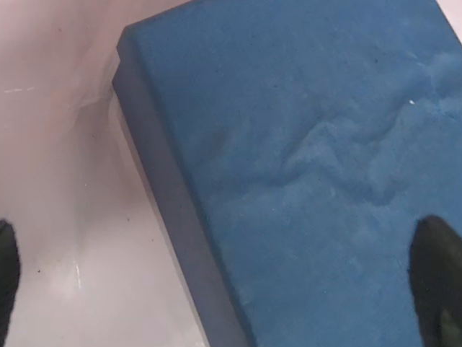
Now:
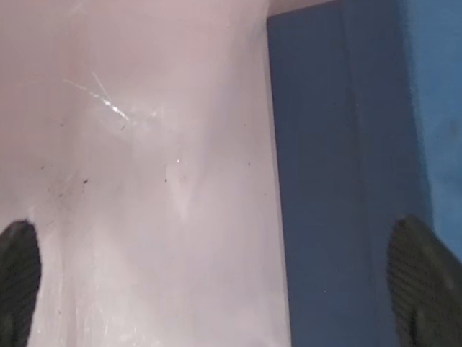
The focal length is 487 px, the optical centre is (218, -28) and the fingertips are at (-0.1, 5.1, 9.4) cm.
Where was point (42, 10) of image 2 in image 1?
out of view
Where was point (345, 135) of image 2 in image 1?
[162, 172]
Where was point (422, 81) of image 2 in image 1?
[173, 109]
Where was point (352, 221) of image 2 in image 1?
[191, 246]
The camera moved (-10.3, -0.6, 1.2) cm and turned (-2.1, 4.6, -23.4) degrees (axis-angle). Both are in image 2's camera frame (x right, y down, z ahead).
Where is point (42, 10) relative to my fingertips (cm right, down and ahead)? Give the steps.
Match in image 1: out of view, so can't triangulate
Depth by eye ~ 17.1 cm
Right of the camera = (x - centre x) * depth / focal length = (42 - 218) * 17.1 / 487 = -6.2 cm
Down from the camera = (y - centre y) * depth / focal length = (10 - (-28)) * 17.1 / 487 = 1.3 cm
From the fingertips = (right, down, depth) - fingertips = (-6.2, 1.3, 17.1) - (-0.1, 5.1, 9.4) = (-6.1, -3.8, 7.7) cm
Is that point where the fingertips would close? no
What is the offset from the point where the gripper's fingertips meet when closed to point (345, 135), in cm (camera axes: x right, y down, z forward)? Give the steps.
Match in image 1: (162, 172)
Lens distortion: small
With the camera's turn undone = (162, 172) rotated by (2.1, -4.6, 23.4) degrees = (52, 109)
Parallax in x = 52 - 345 = -293 px
Pixels from centre = 52 - 218 = -166 px
Depth = (focal length * move right - pixels from centre * move ahead) / parallax = (487 * (-10.3) - (-166) * 1.2) / (-293) = (-5016.1 - (-199.2)) / (-293) = -4816.9 / (-293) = 16.4 cm
Right of the camera ~ 4.3 cm
Down from the camera ~ 5.2 cm
From the fingertips = (right, down, depth) - fingertips = (4.3, 5.2, 16.4) - (-0.1, 5.1, 9.4) = (4.4, 0.1, 7.0) cm
Is that point where the fingertips would close? no
